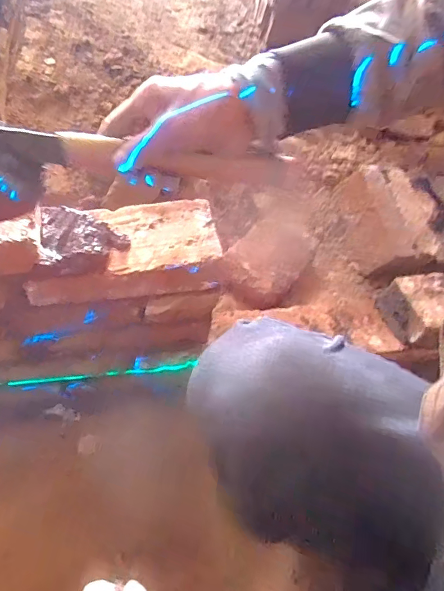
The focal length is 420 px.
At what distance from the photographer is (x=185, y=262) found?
19.18 inches

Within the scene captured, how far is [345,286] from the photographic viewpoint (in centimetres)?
107.8

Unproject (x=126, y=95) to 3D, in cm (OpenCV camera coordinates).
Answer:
(-28.2, -58.8, 114.4)

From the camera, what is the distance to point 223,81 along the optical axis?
0.328 meters

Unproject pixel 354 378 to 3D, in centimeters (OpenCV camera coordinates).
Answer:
(9.7, 6.1, 38.1)

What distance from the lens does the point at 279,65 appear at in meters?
0.336

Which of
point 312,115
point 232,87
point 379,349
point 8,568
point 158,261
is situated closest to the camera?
point 232,87

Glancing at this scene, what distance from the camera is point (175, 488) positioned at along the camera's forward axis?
69.0 centimetres

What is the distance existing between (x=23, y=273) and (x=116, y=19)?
144.9 centimetres

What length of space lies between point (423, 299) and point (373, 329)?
0.094 metres

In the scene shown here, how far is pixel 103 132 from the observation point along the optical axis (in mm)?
364

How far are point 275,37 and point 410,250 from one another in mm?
1485

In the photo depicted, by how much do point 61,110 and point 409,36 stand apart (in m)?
0.980

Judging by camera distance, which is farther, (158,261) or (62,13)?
(62,13)

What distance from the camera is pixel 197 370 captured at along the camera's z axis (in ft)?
1.238

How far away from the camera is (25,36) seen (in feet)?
4.117

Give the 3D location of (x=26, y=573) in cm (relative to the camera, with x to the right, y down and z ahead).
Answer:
(-27.8, 38.1, 58.2)

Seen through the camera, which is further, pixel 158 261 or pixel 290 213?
pixel 290 213

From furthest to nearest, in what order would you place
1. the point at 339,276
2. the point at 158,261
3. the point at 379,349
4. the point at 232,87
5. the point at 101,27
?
1. the point at 101,27
2. the point at 339,276
3. the point at 379,349
4. the point at 158,261
5. the point at 232,87

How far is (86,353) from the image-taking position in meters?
0.604

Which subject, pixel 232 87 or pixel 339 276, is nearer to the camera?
pixel 232 87

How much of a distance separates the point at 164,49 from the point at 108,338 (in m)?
1.227

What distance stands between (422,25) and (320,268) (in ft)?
2.545
